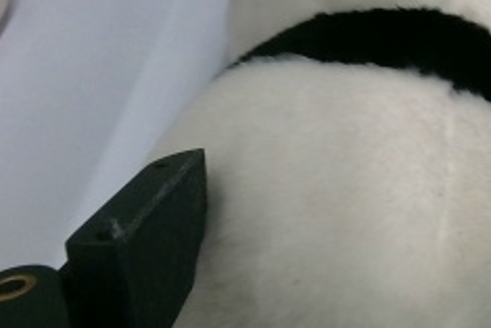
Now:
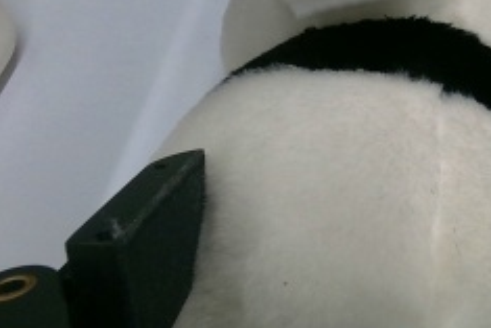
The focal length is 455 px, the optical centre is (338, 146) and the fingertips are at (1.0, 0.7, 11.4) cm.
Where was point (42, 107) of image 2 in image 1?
[34, 71]
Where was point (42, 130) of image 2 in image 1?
[33, 96]
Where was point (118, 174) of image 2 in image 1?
[108, 157]
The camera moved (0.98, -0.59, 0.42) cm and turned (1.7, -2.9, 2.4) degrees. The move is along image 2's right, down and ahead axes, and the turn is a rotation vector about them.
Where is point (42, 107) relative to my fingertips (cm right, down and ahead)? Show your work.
Same point in image 1: (34, 71)
Lens distortion: small
Without the rotation = (34, 71) rotated by (-1.7, 2.9, -2.4) degrees = (65, 99)
Shift in x = 65 − 42 = 23 px
Pixels from centre = 65 − 338 = -273 px
Depth = (focal length × move right − pixels from centre × move ahead) ÷ shift = (455 × 0.98 − (-273) × 0.42) ÷ 23 = (445.9 − (-114.66)) ÷ 23 = 560.56 ÷ 23 = 24.4 cm
Right of the camera = (x − centre x) × depth ÷ focal length = (42 − 338) × 24.4 ÷ 455 = -15.9 cm
Down from the camera = (y − centre y) × depth ÷ focal length = (107 − 146) × 24.4 ÷ 455 = -2.1 cm
Offset = (right, down, depth) − fingertips = (-15.9, -2.1, 24.4) − (1.0, 0.7, 11.4) = (-16.9, -2.8, 13.0) cm
Would closing now pinch that exact spot? no
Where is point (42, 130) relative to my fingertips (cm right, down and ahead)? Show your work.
Same point in image 1: (33, 96)
Lens distortion: small
Without the rotation = (33, 96) rotated by (-1.7, 2.9, -2.4) degrees = (65, 123)
Shift in x = 65 − 42 = 23 px
Pixels from centre = 65 − 338 = -273 px
Depth = (focal length × move right − pixels from centre × move ahead) ÷ shift = (455 × 0.98 − (-273) × 0.42) ÷ 23 = (445.9 − (-114.66)) ÷ 23 = 560.56 ÷ 23 = 24.4 cm
Right of the camera = (x − centre x) × depth ÷ focal length = (42 − 338) × 24.4 ÷ 455 = -15.9 cm
Down from the camera = (y − centre y) × depth ÷ focal length = (130 − 146) × 24.4 ÷ 455 = -0.9 cm
Offset = (right, down, depth) − fingertips = (-15.9, -0.9, 24.4) − (1.0, 0.7, 11.4) = (-16.9, -1.6, 13.0) cm
Would closing now pinch that exact spot? no
